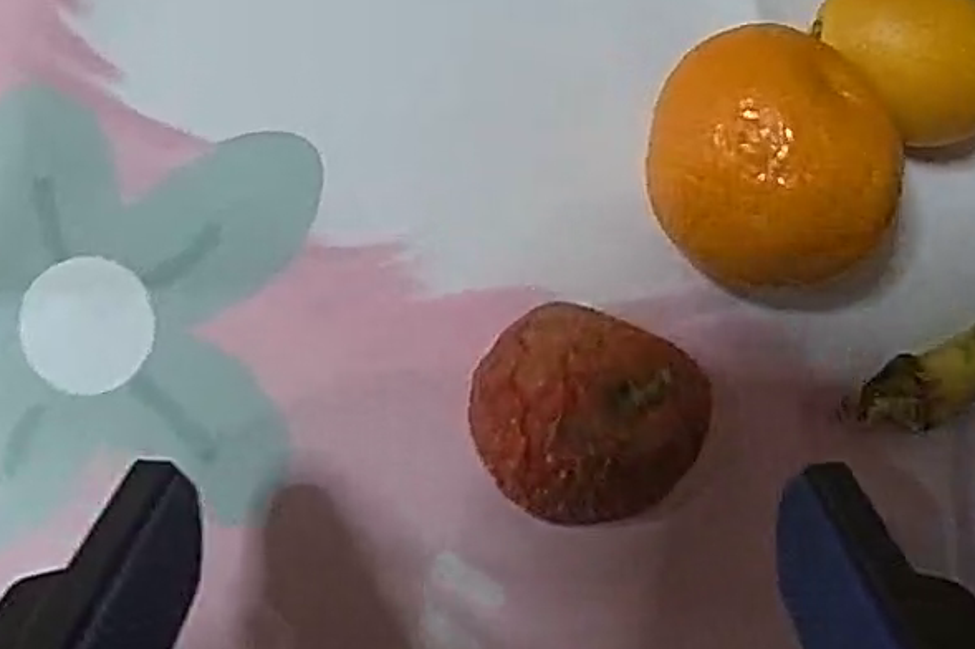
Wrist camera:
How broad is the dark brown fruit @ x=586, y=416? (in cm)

Around 3.2 cm

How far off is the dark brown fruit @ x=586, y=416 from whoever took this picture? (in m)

Around 0.128 m

